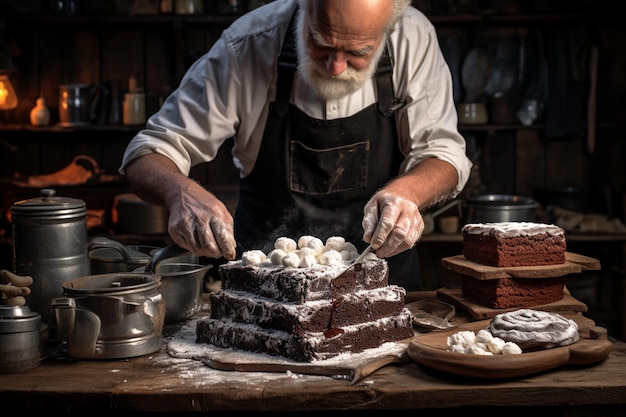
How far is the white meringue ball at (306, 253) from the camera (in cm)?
269.9
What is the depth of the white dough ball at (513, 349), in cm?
237.3
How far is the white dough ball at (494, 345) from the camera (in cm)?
239.8
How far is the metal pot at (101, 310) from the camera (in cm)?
250.0
